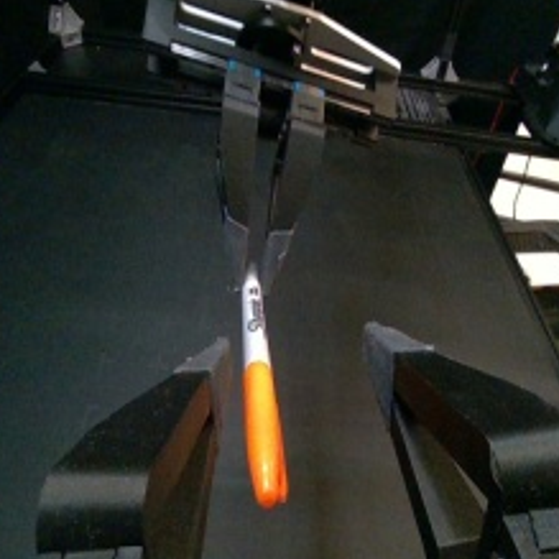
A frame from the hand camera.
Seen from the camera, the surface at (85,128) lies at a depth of 24.3 inches.
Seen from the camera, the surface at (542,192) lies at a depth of 55.2 inches.
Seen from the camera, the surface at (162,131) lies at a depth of 25.0 inches.
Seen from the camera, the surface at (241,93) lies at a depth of 8.3 inches.
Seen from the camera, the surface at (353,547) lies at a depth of 12.2 inches.
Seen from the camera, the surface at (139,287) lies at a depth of 17.5 inches.
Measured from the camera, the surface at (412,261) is 20.3 inches away.
